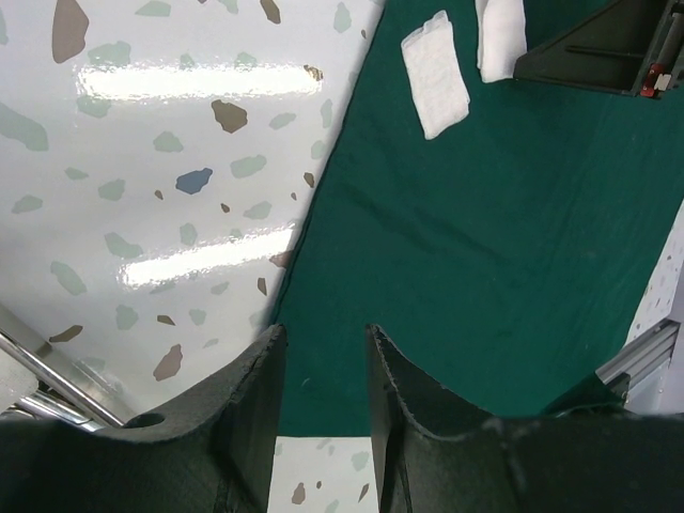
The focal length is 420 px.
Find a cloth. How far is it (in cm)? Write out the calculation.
Position in the image: (438, 86)
Opposite edges: (424, 24), (447, 127)
Size in pixels = sqrt((447 - 424)^2 + (127 - 24)^2) = 106 px
True size ≈ 6.8 cm
Depth = focal length * true size / size in pixels = 420 * 6.8 / 106 = 26.9 cm
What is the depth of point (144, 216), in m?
0.20
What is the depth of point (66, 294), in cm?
19.4
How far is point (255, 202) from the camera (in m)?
0.24
